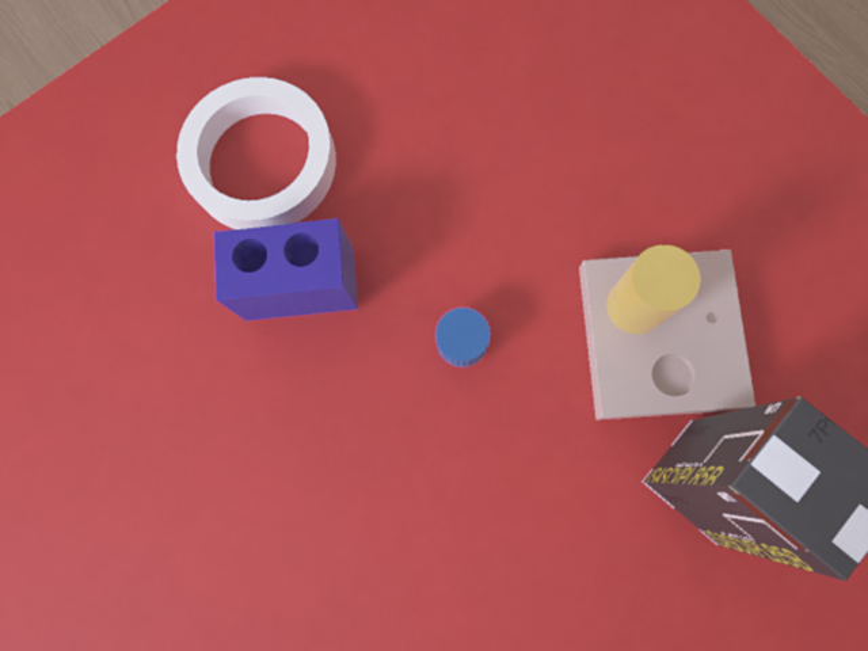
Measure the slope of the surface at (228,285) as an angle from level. 0°
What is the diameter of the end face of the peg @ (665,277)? 4 cm
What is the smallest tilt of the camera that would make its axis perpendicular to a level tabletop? 12°
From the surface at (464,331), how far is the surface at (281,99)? 20 cm
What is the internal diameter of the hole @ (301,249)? 2 cm
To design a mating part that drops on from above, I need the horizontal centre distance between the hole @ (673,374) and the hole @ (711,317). 4 cm
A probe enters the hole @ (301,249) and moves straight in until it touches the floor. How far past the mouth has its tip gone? 2 cm
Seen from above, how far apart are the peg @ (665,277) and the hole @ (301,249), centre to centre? 21 cm
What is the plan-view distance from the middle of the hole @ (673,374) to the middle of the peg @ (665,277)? 5 cm
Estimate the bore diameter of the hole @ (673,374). 3 cm
